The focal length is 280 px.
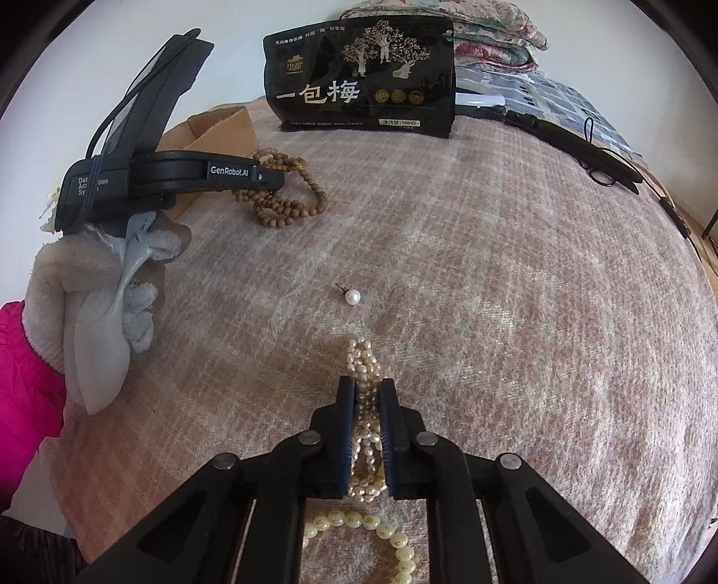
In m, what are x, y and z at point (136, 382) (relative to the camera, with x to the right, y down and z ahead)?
(-0.158, 0.049, 0.142)

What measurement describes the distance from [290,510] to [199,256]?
0.207 meters

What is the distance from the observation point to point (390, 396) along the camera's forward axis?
0.101m

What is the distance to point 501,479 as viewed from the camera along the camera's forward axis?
2.17 inches

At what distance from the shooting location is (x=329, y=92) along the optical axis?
251 mm

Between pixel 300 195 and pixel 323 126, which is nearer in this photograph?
pixel 300 195

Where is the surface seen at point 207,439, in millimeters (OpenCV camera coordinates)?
(-83, 68, 121)

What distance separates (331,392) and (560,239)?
19.1cm

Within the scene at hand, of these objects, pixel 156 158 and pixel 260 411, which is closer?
pixel 156 158

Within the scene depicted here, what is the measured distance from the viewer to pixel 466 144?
0.244 m

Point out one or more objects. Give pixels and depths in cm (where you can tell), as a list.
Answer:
- single pearl earring [352,297]: 15.2 cm
- cream lettered bead bracelet [386,535]
- bunched small-pearl necklace [366,360]

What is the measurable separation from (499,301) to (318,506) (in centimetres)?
14.2

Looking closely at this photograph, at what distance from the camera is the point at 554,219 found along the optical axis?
0.572 ft

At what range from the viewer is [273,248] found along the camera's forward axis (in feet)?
0.605

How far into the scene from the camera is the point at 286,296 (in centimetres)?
16.1

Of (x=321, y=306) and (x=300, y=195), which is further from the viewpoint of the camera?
(x=300, y=195)

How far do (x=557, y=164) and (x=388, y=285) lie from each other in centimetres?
26.8

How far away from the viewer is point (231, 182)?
0.128 metres
